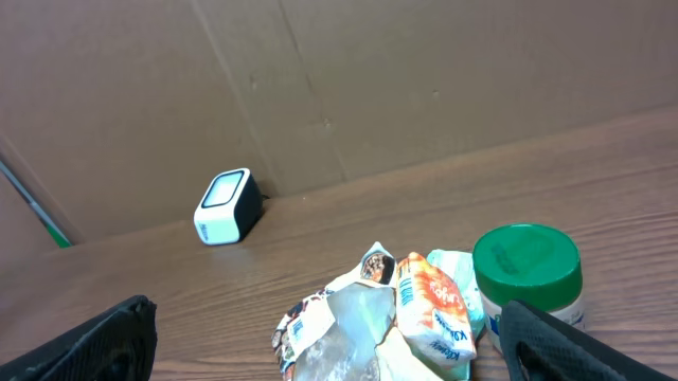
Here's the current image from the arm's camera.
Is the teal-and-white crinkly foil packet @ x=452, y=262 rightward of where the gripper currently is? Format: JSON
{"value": true}
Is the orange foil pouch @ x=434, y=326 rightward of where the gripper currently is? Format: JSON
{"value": true}
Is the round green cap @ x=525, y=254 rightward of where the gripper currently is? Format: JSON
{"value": true}
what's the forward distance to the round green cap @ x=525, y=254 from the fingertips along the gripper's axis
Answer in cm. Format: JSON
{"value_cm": 12.1}
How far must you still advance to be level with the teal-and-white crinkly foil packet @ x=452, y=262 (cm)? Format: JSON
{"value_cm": 18.9}
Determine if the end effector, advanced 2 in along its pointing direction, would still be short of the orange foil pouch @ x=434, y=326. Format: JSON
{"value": true}
